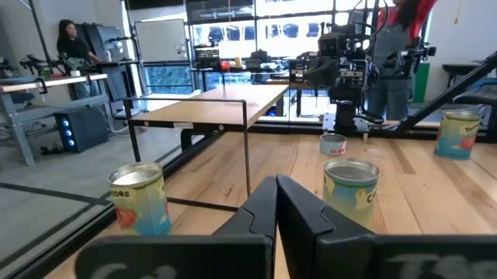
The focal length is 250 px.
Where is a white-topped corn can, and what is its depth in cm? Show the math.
Position in the image: (349, 190)
Edges: (323, 187), (376, 194)
Size in pixels = sqrt((376 - 323)^2 + (194 - 187)^2) = 53 px
Actual size ≈ 6.3 cm
Distance from the camera = focal length * actual size / size in pixels = 250 * 6.3 / 53 = 29.7 cm
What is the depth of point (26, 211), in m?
1.88
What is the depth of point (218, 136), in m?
0.75
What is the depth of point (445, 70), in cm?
374.3
